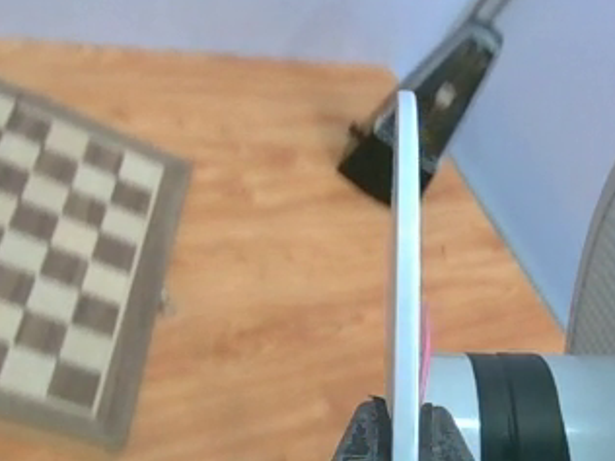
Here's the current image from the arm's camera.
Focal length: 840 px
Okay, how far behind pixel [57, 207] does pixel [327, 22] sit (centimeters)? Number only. 30.7
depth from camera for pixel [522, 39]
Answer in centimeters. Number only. 102.3
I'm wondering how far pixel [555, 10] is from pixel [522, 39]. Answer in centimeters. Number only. 5.5
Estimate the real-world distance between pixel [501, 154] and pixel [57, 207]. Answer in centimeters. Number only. 59.2
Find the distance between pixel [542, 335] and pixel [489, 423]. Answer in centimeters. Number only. 75.4
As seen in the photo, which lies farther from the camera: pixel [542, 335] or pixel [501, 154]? pixel [501, 154]
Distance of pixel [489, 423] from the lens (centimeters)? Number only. 16.8
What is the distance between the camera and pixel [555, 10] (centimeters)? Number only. 98.4
